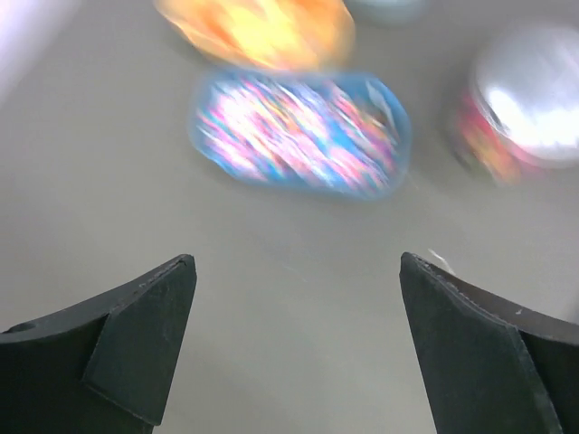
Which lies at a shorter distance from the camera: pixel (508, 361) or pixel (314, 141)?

Pixel (508, 361)

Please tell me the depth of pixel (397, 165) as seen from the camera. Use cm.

About 35.1 centimeters

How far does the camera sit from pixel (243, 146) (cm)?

About 33.9 centimeters

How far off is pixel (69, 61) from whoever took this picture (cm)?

About 42.0 centimeters

